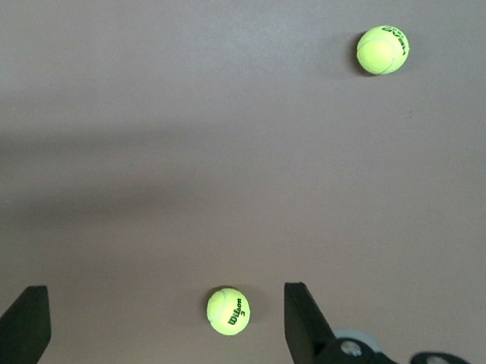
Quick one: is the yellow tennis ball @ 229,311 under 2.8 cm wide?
No.

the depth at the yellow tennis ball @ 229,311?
609 mm.

